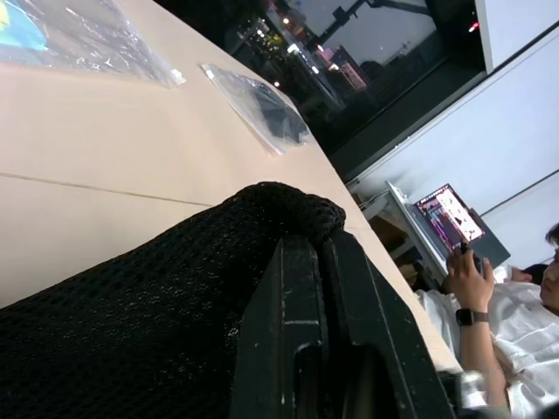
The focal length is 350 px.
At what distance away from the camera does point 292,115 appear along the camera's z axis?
1.987 ft

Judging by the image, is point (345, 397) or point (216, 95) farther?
point (216, 95)

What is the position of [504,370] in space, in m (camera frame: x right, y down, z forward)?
(0.520, 0.373, 0.787)

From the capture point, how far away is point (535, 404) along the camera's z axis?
0.736m

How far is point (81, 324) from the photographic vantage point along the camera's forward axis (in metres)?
0.112

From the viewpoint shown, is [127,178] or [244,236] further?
[127,178]

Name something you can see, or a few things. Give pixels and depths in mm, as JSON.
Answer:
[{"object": "seated person", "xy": [493, 302], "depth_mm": 896}]

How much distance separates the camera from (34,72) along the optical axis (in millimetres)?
242

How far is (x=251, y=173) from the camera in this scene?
0.427 meters

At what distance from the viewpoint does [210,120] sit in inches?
16.86

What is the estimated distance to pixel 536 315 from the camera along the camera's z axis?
32.81 inches

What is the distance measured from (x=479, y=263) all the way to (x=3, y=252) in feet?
3.297

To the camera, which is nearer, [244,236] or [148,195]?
[244,236]

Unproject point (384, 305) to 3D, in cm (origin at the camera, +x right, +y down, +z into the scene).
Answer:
(2.0, 1.8, 6.5)

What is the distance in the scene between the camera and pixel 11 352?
11.7cm

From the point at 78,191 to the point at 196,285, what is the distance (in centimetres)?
15.2

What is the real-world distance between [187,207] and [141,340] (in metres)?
0.188
